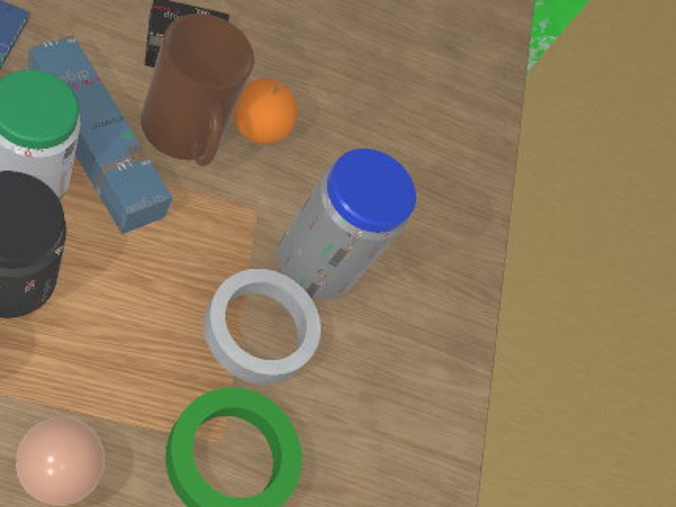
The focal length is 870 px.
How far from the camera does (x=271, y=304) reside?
810mm

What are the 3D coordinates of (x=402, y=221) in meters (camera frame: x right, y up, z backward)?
(0.052, 0.026, -0.730)

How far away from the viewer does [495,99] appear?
1.05m

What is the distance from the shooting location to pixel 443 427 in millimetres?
817

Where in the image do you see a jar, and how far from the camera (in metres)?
(346, 222), 0.725 metres

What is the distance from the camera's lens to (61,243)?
2.178ft

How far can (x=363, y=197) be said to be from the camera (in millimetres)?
723

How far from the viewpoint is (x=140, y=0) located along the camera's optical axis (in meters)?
0.92

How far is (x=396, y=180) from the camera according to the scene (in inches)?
29.33

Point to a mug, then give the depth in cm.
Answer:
(188, 102), 77.6 cm

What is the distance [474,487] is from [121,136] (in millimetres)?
453

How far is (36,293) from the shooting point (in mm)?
682

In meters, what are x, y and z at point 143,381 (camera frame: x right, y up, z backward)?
(-0.166, -0.109, -0.726)
